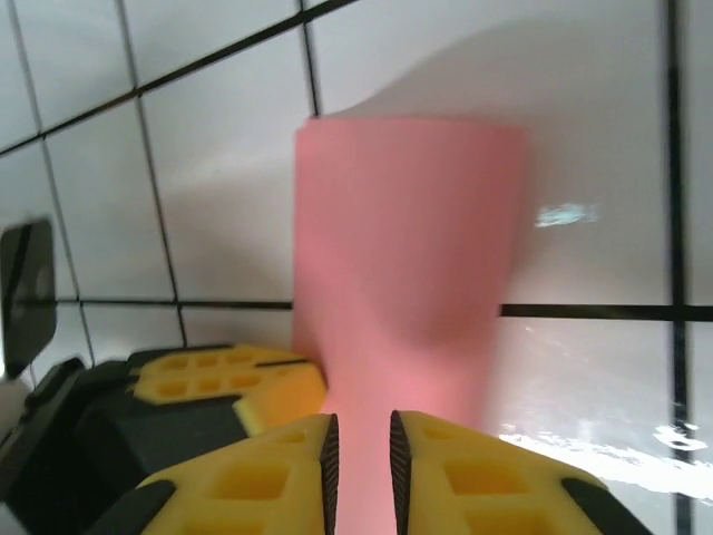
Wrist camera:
- How far does the camera sit from the surface at x=349, y=124? Measure in millimeters.
- ~145 mm
- Which has more distance from the camera: the surface at x=474, y=229 or the surface at x=458, y=479?
- The surface at x=474, y=229
- Does the surface at x=553, y=144 sit beyond the 50 mm mark from the camera? Return a boolean.
- True
- The surface at x=648, y=445 is how far from the camera? Measure in millimeters.
- ~116 mm
- Quick one: depth of the surface at x=152, y=219? Measure in millimeters.
- ~213 mm
- Find the depth of the surface at x=514, y=181. Measure in millimeters.
- ~121 mm
